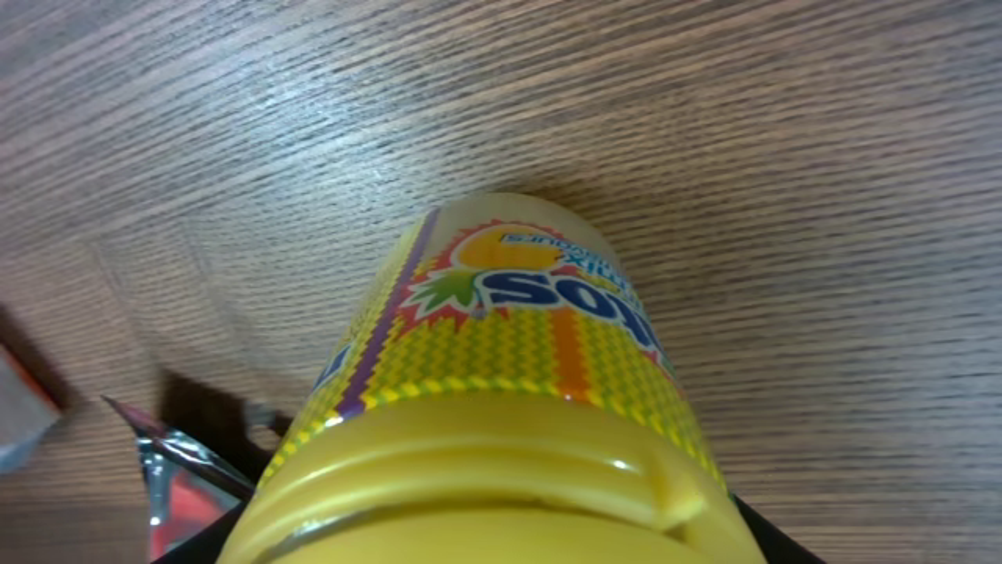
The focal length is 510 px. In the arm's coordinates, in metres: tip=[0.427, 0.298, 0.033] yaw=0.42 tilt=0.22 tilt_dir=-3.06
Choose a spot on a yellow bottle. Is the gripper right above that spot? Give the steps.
Yellow bottle: pixel (495, 444)
Where the gripper would land: (529, 359)
Gap right in the picture ≈ 0.007 m (as if seen from straight overhead; perspective puts the point's pixel left of the landing spot)
Gap up in the picture ≈ 0.034 m (as if seen from straight overhead; perspective puts the point's pixel below the landing spot)
Picture right, in the arm's axes = (cos(yaw), sin(yaw)) = (cos(0.42), sin(0.42)) = (0.913, 0.408)
Picture up, in the arm's axes = (-sin(yaw), cos(yaw)) = (-0.408, 0.913)
Move = gap right · picture right + gap up · picture up = 0.007 · (0.913, 0.408) + 0.034 · (-0.408, 0.913) = (-0.007, 0.034) m
New position = tip + move = (0.427, 0.298) + (-0.007, 0.034) = (0.420, 0.332) m
Distance to move = √((-0.007)² + 0.034²) = 0.035 m
Lined up (within 0.02 m)? 0.035 ≥ 0.02, so no
